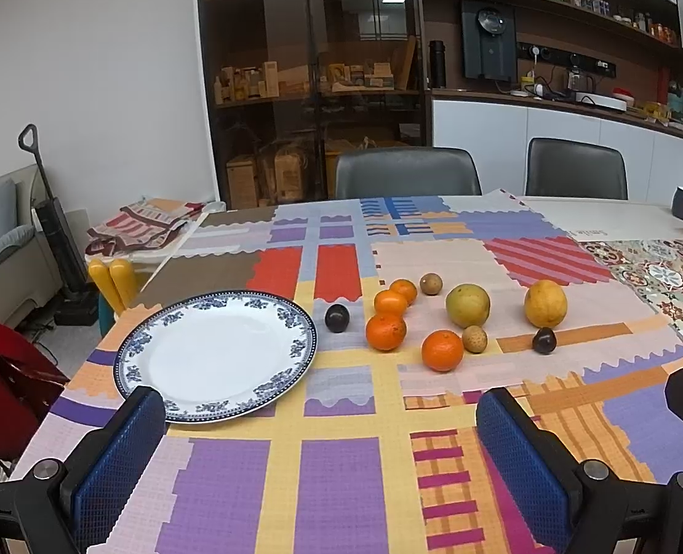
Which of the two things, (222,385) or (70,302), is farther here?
(70,302)

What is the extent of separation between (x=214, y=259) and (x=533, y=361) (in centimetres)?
50.4

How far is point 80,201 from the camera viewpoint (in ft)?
5.665

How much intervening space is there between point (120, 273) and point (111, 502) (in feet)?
4.552

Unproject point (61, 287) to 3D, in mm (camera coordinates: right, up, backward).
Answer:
(-1727, -58, -1880)

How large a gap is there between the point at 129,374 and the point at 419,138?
1397mm

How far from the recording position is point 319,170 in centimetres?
149.1

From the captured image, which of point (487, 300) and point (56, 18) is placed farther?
point (56, 18)

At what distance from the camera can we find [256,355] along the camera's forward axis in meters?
0.376

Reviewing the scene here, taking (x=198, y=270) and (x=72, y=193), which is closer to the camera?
(x=198, y=270)

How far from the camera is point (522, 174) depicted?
1.362 m

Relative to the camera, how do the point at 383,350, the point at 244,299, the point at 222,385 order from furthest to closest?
the point at 244,299, the point at 383,350, the point at 222,385

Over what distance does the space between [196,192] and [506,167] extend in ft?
4.742

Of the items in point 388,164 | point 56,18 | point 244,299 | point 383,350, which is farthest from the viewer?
point 56,18

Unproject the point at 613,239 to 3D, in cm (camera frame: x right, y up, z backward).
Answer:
(56.2, 7.9, -62.9)

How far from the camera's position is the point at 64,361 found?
57.48 inches

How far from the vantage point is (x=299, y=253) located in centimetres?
61.3

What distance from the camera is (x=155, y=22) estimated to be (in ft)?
4.457

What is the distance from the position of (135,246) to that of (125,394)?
1212 millimetres

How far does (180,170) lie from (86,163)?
0.578 m

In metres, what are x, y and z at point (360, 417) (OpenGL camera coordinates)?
(0.017, -0.119, -0.306)

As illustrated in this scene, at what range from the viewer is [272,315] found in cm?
43.6

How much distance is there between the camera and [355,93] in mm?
1357
